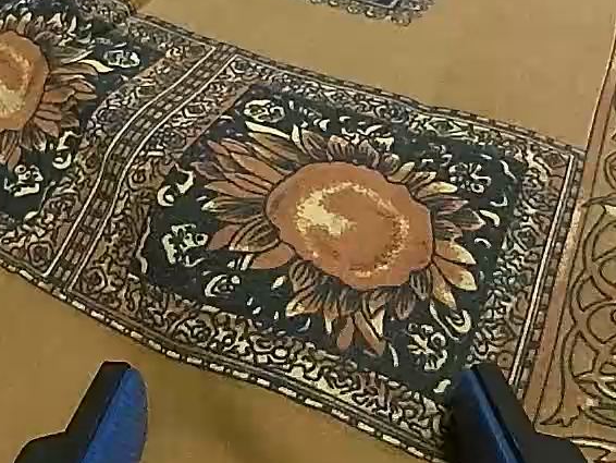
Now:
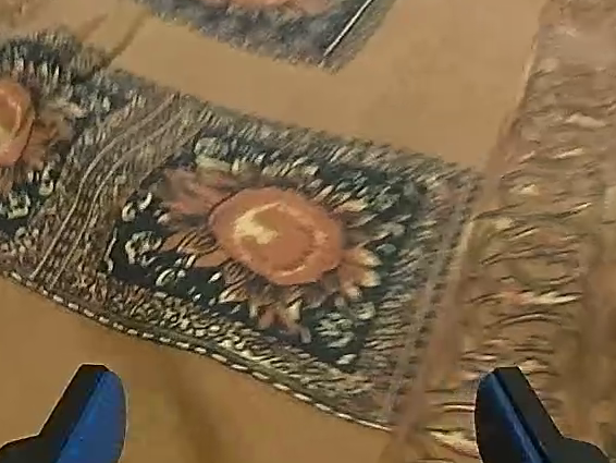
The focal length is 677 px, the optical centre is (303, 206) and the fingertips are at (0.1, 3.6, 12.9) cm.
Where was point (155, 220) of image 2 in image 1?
[200, 207]
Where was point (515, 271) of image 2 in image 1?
out of view
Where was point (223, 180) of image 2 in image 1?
[281, 152]
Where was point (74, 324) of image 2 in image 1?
[100, 336]
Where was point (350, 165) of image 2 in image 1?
[433, 136]
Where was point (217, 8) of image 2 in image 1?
out of view
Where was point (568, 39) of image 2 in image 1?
out of view
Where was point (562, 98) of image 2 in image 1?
out of view
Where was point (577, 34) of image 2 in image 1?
out of view
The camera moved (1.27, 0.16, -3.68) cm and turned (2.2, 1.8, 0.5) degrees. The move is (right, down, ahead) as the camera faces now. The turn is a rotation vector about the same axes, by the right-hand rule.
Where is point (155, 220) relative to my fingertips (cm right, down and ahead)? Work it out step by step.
Same point in image 1: (200, 207)
Lens distortion: small
Corrected for the turn = (200, 207) rotated by (-2.2, -1.8, -0.5) degrees = (178, 234)
Disparity in x = 178 - 155 = 23 px
Pixels from centre = 178 - 303 = -125 px
Depth = (focal length × move right - pixels from centre × move ahead) / disparity = (677 × 1.27 - (-125) × (-3.68)) / 23 = (859.79 - 460) / 23 = 399.79 / 23 = 17.4 cm
Right of the camera = (x - centre x) × depth / focal length = (155 - 303) × 17.4 / 677 = -3.8 cm
Down from the camera = (y - centre y) × depth / focal length = (220 - 206) × 17.4 / 677 = 0.4 cm
From the fingertips = (right, down, depth) - fingertips = (-3.8, 0.4, 17.4) - (0.1, 3.6, 12.9) = (-3.9, -3.2, 4.5) cm
Between the fingers? no
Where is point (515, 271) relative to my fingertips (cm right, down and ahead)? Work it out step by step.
Same point in image 1: out of view, so can't triangulate
Depth ≈ 17.5 cm
Right of the camera ≈ 5.7 cm
Down from the camera ≈ 1.7 cm
From the fingertips = (right, down, depth) - fingertips = (5.7, 1.7, 17.5) - (0.1, 3.6, 12.9) = (5.6, -1.9, 4.6) cm
Between the fingers? no
